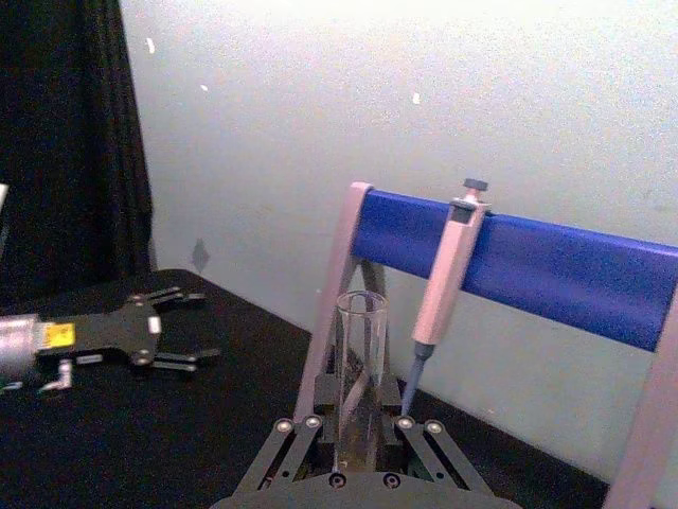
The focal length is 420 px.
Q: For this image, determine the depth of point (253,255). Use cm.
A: 74.2 centimeters.
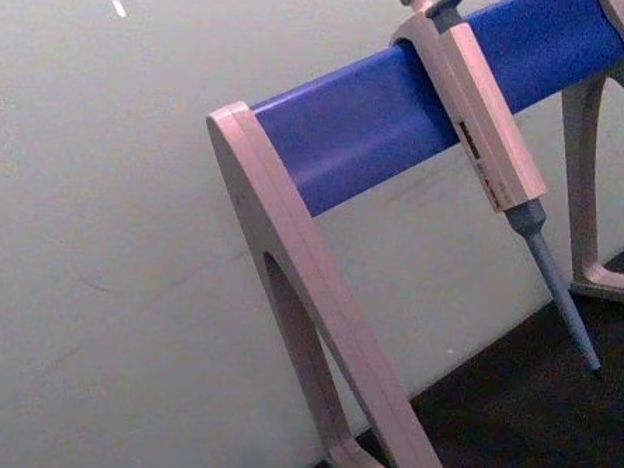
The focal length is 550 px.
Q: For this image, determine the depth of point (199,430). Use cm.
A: 40.8 centimeters.
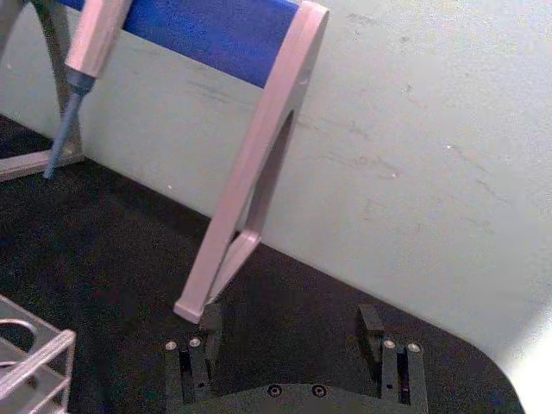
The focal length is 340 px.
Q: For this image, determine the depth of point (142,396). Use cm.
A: 23.2 centimeters.
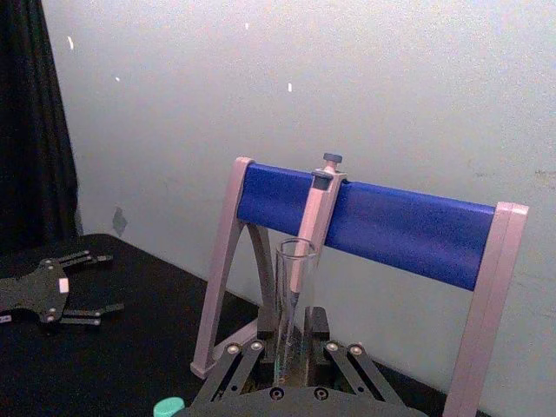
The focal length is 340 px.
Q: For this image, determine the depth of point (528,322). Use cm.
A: 35.9 centimeters.
